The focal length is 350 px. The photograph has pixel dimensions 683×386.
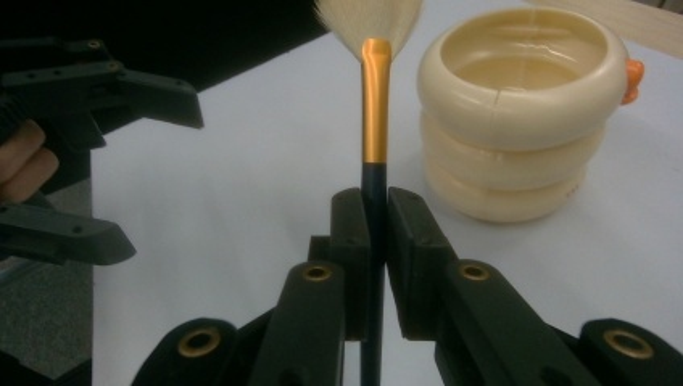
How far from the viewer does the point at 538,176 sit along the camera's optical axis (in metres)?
0.188

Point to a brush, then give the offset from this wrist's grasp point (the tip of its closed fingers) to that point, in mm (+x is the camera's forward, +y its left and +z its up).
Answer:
(372, 121), offset (-27, 1, 24)

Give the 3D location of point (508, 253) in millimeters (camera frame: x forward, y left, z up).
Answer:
(216, -103, -38)

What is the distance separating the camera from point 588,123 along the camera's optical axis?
0.532 feet

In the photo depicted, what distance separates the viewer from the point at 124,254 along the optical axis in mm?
133

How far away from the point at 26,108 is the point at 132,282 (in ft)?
0.477

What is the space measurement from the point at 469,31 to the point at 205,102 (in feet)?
0.958

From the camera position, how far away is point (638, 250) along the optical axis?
201 millimetres

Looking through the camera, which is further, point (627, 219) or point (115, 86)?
point (627, 219)

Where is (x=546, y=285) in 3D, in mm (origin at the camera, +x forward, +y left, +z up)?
(199, -118, -53)

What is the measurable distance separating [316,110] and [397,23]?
0.260 metres

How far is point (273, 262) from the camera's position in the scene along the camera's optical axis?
246 millimetres

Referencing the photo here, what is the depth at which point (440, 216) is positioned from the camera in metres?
0.241

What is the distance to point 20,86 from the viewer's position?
0.155 metres

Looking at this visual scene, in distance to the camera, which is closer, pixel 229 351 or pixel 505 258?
pixel 229 351

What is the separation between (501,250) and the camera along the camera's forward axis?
21.8 centimetres

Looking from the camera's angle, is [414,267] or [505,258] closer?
[414,267]

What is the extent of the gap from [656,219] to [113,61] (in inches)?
12.45
